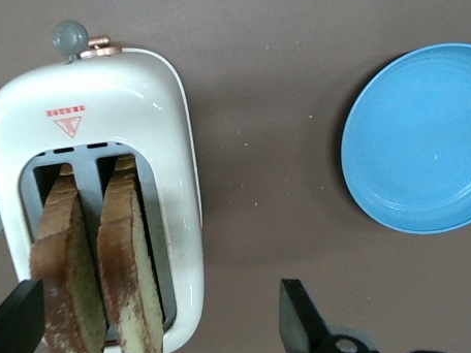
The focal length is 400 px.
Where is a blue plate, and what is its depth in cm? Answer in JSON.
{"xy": [429, 141], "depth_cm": 41.9}
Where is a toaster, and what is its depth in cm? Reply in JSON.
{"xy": [96, 106], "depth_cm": 24.4}
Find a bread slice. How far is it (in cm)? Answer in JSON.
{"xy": [126, 268], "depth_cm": 20.6}
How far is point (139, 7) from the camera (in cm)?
38.7
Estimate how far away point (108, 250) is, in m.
0.21
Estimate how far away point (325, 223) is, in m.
0.45
